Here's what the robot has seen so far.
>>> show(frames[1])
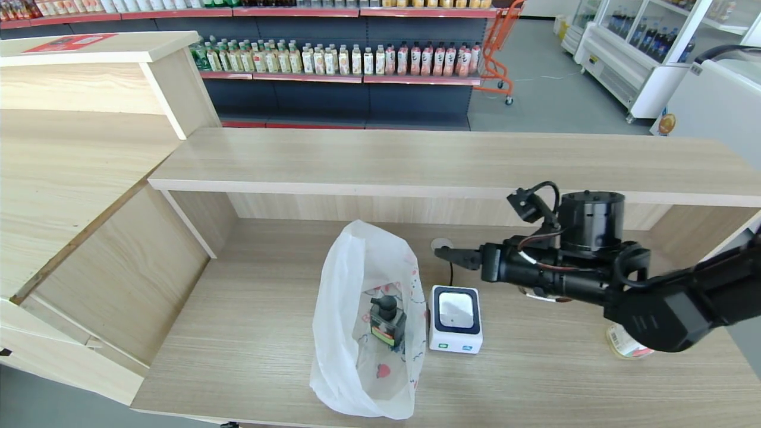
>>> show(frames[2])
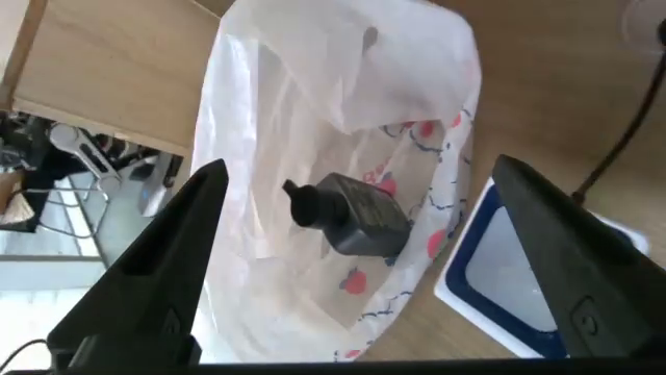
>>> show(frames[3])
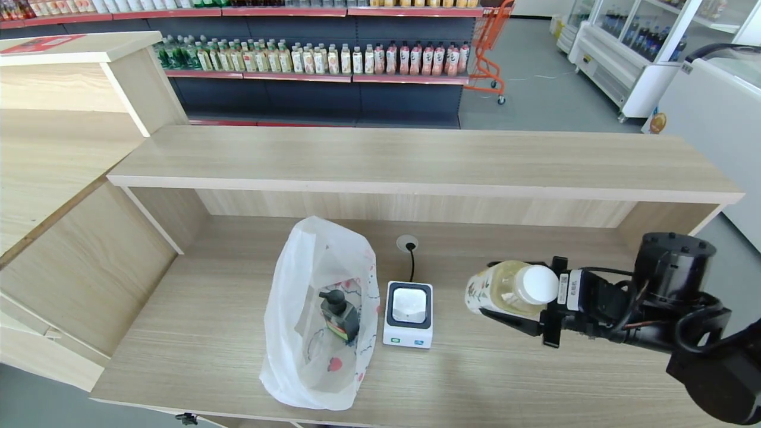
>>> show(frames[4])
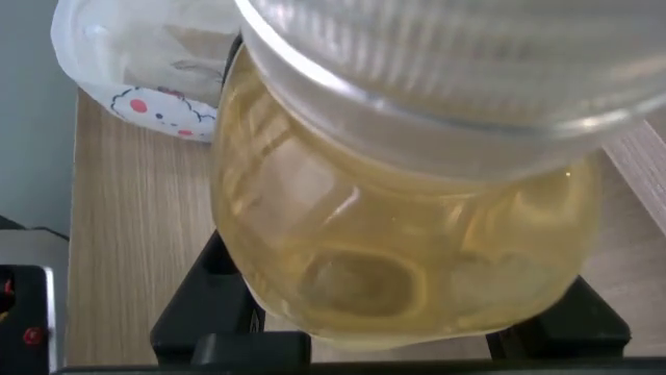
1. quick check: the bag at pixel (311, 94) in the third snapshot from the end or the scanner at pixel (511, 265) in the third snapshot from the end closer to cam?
The scanner.
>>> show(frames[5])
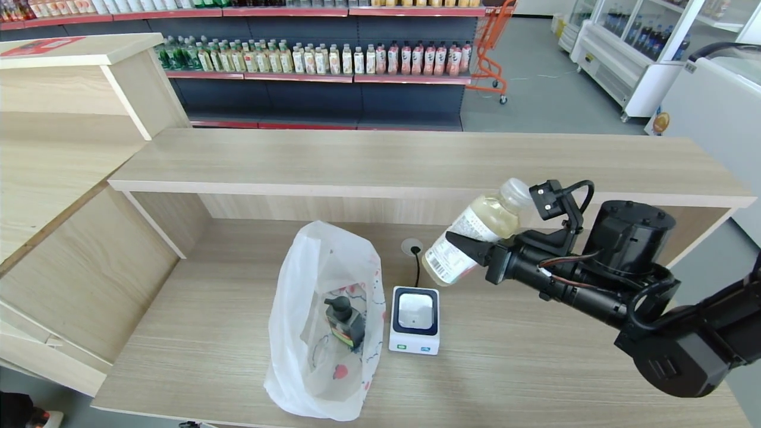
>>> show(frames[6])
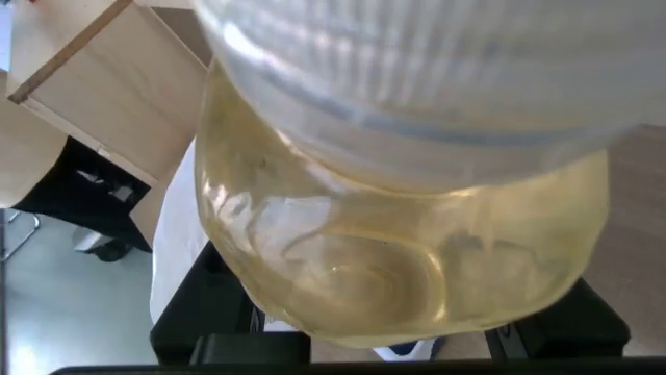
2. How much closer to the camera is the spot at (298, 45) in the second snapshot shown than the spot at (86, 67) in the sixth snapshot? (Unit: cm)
31.3 centimeters.
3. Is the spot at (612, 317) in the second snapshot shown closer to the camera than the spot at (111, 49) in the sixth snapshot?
Yes.
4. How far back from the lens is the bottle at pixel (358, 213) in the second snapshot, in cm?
About 27.6 centimeters.
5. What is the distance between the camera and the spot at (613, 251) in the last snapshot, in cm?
About 30.1 centimeters.
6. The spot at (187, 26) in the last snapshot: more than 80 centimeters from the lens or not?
No.
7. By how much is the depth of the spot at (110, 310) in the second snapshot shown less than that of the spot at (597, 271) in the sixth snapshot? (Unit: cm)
22.8 centimeters.
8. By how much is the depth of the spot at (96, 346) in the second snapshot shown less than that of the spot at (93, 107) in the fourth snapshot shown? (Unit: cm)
26.9 centimeters.
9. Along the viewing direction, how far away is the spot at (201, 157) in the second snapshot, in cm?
About 26.6 centimeters.
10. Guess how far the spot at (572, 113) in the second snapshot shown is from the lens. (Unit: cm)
About 26.8 centimeters.
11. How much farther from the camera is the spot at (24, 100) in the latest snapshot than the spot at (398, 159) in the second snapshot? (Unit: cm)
19.9 centimeters.
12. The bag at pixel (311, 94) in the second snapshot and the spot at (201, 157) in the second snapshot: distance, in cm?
About 11.5 centimeters.
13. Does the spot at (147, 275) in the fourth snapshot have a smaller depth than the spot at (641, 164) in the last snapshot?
Yes.
